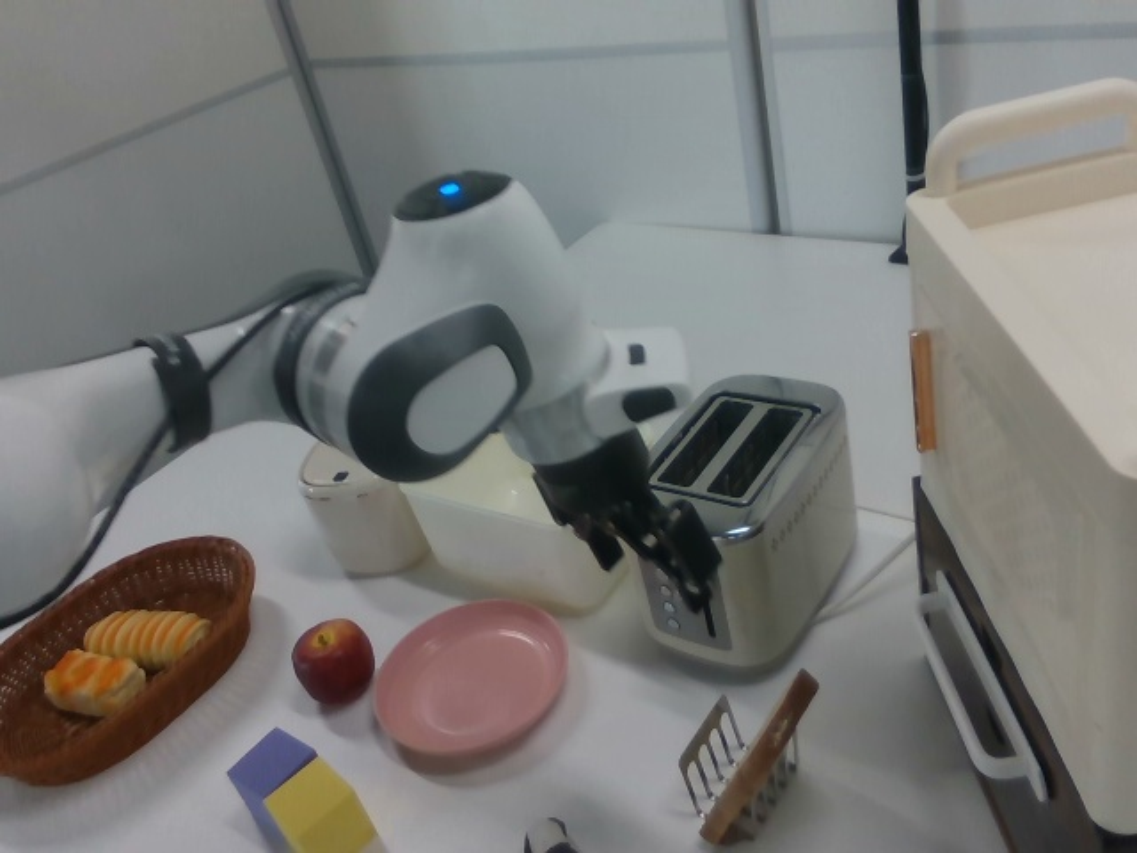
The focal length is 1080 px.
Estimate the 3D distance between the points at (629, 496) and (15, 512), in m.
0.374
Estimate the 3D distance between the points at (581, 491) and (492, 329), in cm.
15.5
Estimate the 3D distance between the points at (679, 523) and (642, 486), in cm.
3.6
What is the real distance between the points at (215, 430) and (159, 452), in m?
0.036
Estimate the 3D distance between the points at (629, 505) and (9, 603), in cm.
37.7
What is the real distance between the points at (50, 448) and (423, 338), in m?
0.188
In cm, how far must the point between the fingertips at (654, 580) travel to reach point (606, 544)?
4.7
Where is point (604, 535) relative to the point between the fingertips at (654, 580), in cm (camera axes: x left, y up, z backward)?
3.7, 3.2, -1.7
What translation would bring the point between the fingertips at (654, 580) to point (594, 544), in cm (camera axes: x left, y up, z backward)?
4.5, 2.5, -1.1
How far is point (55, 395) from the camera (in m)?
0.524
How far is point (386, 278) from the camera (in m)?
0.588
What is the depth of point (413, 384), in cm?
56.4
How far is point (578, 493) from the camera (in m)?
0.700
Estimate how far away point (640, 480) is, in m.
0.713
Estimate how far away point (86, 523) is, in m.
0.504
